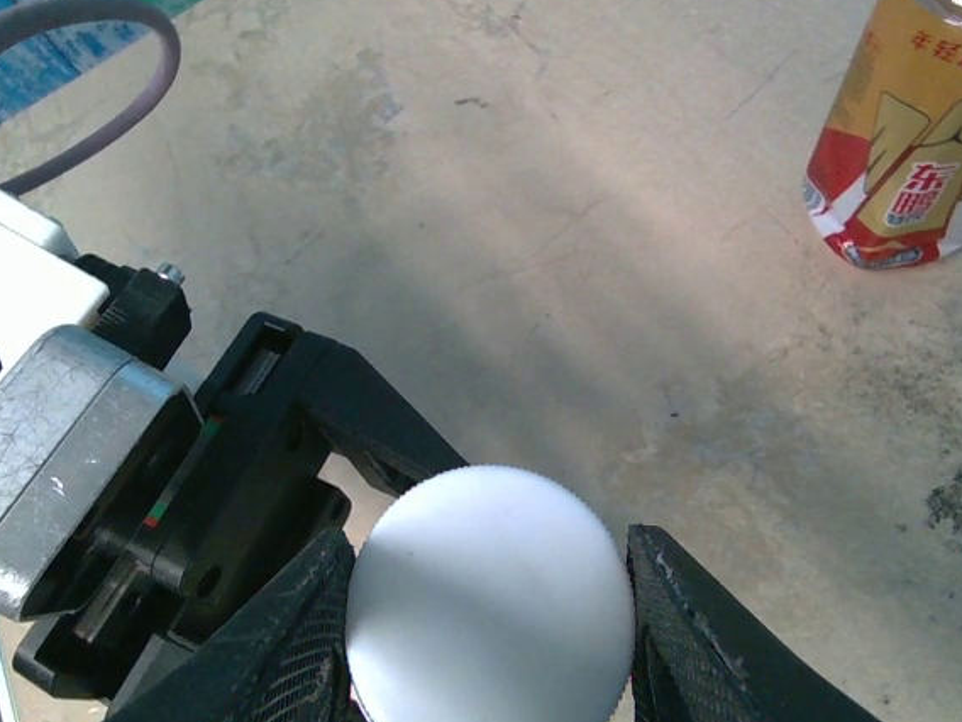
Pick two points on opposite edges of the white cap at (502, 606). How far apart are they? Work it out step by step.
True span ≈ 3.7 cm
Edges: (348, 606), (632, 606)
Apparent span = 632 − 348 = 284 px
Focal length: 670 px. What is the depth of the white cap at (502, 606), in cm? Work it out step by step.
Distance = focal length × true span / apparent span = 670 × 3.7 / 284 = 8.7 cm
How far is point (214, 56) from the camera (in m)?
0.493
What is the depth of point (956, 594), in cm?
25.4
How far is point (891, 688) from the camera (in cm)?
24.5
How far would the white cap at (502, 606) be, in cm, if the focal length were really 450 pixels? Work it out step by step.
Distance = focal length × true span / apparent span = 450 × 3.7 / 284 = 5.9 cm
